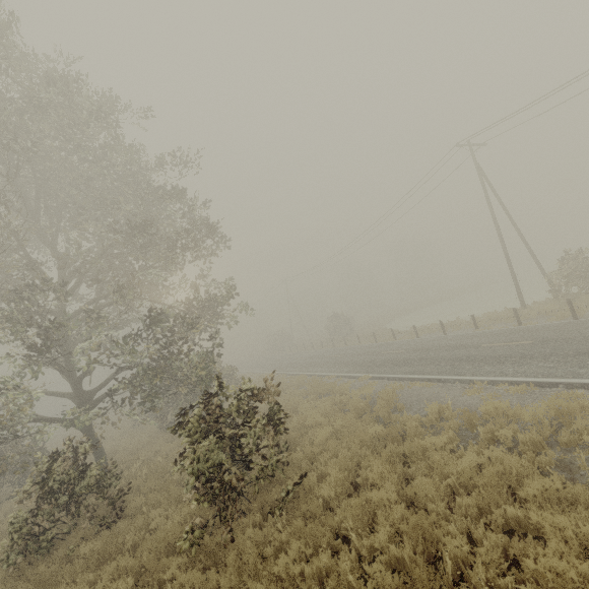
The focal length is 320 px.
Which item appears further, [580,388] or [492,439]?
[580,388]

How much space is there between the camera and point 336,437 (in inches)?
412

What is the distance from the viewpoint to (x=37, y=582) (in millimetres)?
7113

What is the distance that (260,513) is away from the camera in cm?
732

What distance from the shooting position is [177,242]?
15123mm

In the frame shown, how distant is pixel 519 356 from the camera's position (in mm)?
11386

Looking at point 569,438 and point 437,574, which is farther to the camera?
point 569,438

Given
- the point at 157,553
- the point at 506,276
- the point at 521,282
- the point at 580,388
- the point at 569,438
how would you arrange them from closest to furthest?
the point at 569,438 < the point at 157,553 < the point at 580,388 < the point at 521,282 < the point at 506,276

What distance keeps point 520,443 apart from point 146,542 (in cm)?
828

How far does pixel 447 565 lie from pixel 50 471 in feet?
32.8

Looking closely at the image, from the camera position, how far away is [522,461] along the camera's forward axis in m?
5.84

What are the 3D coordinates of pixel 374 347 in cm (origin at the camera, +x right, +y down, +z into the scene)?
(610, 408, 2452)

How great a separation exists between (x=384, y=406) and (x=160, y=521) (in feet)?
24.5

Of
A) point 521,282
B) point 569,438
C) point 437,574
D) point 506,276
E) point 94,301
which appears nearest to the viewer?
point 437,574

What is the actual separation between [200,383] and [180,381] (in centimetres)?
84

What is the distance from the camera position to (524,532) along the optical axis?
479 centimetres

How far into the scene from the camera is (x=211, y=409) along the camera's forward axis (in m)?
7.60

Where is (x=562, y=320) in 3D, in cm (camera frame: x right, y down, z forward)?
(1312, 128, 1552)

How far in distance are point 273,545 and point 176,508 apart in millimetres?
4021

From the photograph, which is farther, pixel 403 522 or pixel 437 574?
pixel 403 522

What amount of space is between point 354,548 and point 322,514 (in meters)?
1.23

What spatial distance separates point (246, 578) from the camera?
5218 mm

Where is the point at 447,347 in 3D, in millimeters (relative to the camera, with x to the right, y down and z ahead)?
(7830, 2740, 16373)
